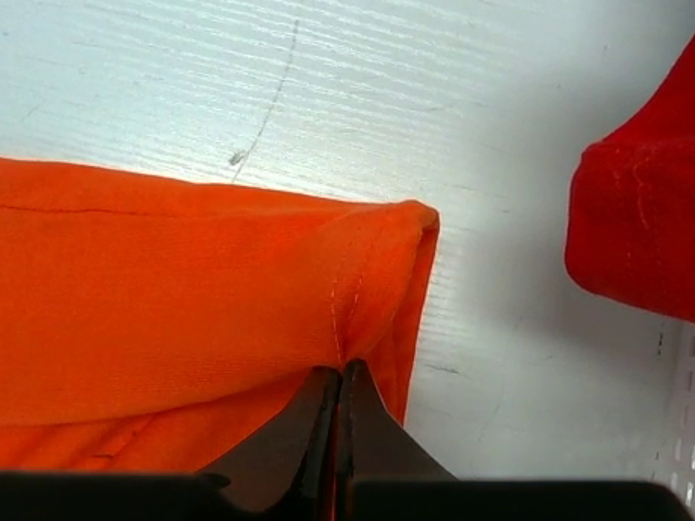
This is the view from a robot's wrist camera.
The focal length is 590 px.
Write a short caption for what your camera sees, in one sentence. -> Dark gripper fingers meet the edge of an orange cloth on a white surface, with a red cloth off to the right.
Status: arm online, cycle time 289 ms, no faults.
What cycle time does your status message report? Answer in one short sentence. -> The reported cycle time is 289 ms.
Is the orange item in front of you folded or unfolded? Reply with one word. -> Folded
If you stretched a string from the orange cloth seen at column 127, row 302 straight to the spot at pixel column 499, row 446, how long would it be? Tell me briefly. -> Roughly 12.6cm.
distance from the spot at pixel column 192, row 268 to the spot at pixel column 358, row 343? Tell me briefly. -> Somewhere around 5.4cm.
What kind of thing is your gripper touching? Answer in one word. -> Fabric
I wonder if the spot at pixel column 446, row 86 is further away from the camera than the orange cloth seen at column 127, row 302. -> yes
